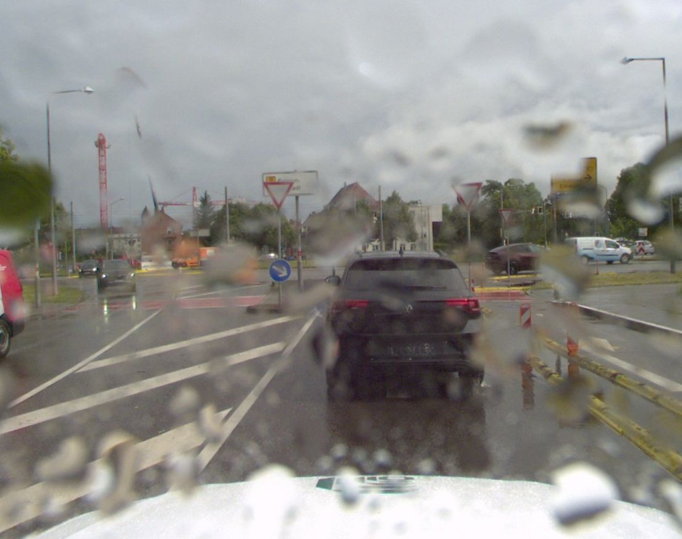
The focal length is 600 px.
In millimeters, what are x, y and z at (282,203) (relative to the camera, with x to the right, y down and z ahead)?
(-1562, -1731, 15746)

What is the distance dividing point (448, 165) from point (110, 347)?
30.4 feet

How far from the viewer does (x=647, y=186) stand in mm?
18664

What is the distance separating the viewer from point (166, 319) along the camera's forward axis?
1523 centimetres

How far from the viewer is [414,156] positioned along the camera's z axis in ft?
51.5

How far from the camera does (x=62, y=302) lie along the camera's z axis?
24947mm

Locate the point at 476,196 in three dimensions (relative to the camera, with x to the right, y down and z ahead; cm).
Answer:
(353, -190, 1548)

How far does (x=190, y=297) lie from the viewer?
24.2 metres

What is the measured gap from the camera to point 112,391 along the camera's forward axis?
720 centimetres

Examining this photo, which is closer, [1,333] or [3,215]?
[1,333]

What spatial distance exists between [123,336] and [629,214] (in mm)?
15707

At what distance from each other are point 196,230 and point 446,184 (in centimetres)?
5039

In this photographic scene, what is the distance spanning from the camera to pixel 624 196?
18932 millimetres

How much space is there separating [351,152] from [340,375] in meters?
14.3

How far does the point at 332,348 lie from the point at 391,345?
62 centimetres

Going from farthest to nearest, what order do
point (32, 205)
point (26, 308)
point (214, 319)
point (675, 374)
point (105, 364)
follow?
1. point (32, 205)
2. point (214, 319)
3. point (26, 308)
4. point (105, 364)
5. point (675, 374)

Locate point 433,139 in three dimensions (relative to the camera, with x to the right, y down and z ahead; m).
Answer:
(2.43, -3.36, 15.50)

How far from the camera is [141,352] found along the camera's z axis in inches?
398

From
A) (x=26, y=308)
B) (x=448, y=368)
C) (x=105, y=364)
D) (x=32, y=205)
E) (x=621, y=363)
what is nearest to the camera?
(x=448, y=368)

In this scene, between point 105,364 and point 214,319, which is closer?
point 105,364

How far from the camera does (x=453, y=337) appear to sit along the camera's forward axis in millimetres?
6181

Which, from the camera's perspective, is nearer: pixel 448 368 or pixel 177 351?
pixel 448 368

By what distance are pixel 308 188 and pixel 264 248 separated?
4719mm
